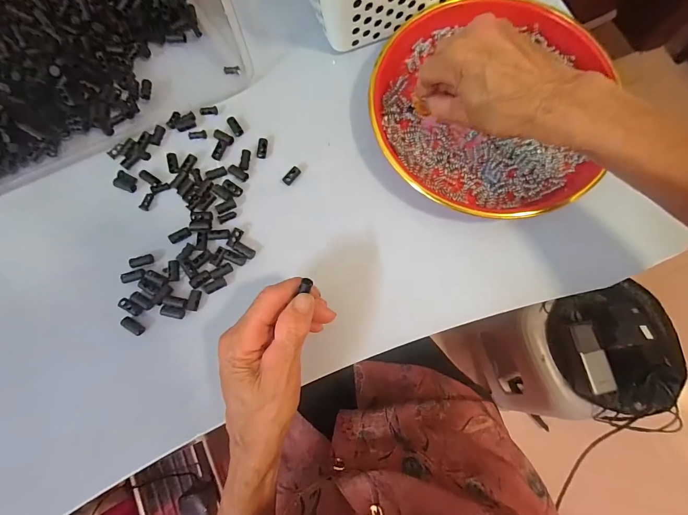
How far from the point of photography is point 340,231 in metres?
0.310

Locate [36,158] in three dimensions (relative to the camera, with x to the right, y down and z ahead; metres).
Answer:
(-0.281, -0.091, 0.303)

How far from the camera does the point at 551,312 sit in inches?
27.11

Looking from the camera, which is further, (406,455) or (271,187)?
(406,455)

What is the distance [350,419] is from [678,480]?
1.413m

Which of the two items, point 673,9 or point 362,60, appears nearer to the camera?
point 362,60

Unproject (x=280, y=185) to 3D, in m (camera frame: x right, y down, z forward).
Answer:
(-0.060, -0.068, 0.314)

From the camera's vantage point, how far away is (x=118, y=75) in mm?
321

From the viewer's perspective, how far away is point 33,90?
298 millimetres

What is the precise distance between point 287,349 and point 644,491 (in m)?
1.625

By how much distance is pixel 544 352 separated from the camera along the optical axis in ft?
2.223

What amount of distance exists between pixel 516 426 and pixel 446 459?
0.742m

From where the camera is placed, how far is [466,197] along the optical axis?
0.301 m

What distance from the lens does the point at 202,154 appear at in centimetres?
31.5

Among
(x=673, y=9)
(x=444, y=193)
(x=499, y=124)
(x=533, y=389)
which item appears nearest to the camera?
(x=499, y=124)

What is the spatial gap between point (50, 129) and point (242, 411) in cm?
30.7

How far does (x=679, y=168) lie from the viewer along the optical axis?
0.192 m

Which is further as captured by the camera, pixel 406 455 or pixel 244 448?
pixel 406 455

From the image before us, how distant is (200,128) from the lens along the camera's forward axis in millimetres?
322

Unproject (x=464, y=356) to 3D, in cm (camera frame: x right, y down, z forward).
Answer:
(34.9, 28.7, 96.0)

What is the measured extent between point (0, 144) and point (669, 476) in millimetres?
1802

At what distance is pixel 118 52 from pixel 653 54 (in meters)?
1.770

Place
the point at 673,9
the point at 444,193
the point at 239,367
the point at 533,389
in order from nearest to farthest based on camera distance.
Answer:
the point at 239,367
the point at 444,193
the point at 533,389
the point at 673,9
